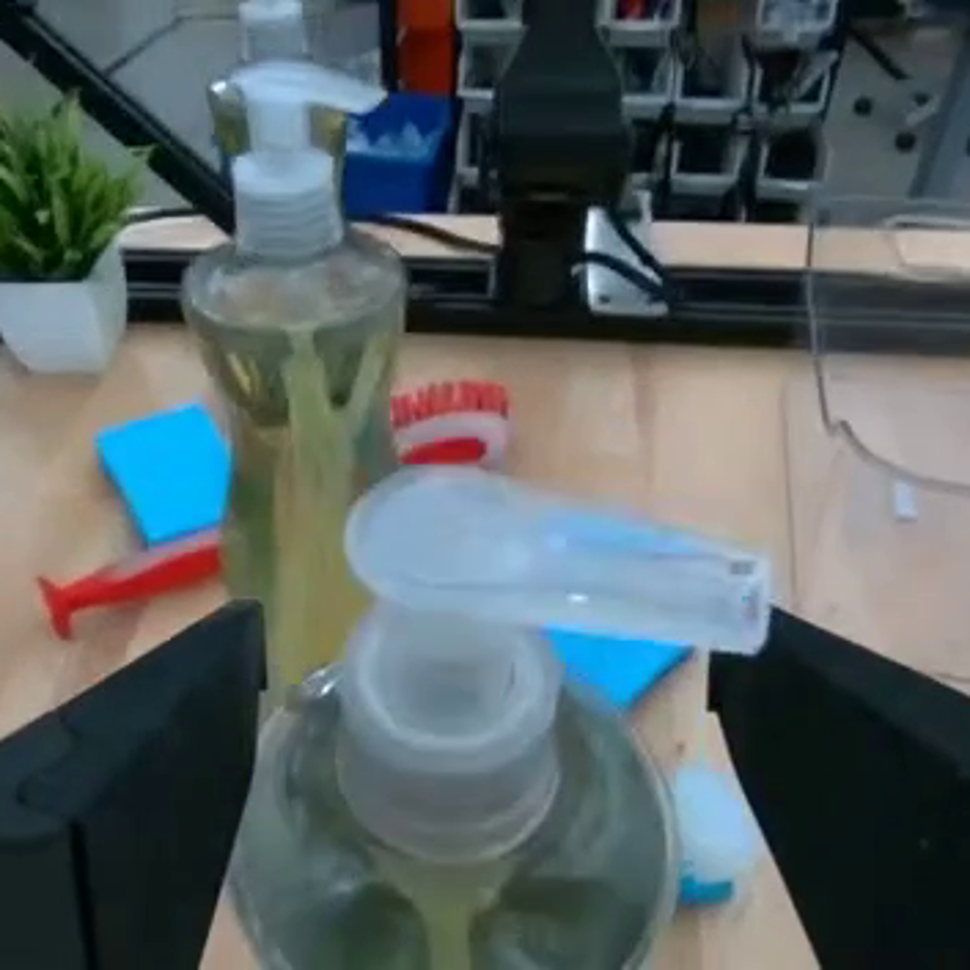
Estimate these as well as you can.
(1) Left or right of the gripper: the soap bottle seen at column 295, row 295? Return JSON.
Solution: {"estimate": "left"}
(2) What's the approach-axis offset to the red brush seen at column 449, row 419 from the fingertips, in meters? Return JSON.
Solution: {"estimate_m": 0.357}
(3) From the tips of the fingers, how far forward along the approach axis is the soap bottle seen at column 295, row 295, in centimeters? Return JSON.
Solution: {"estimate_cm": 13.9}
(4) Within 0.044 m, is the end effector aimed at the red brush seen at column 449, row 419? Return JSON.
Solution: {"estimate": false}
